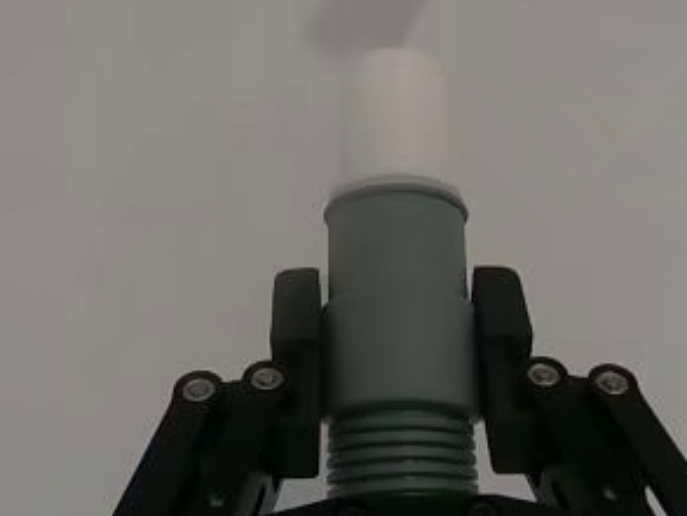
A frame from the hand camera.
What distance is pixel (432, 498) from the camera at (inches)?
4.6 in

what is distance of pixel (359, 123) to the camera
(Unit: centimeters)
16.6 cm

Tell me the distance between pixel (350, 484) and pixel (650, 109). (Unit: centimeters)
11.7 cm

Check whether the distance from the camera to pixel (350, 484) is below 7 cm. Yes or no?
no

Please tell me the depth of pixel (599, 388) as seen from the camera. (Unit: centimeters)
14.6 cm

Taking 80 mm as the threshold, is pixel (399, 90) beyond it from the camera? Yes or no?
yes

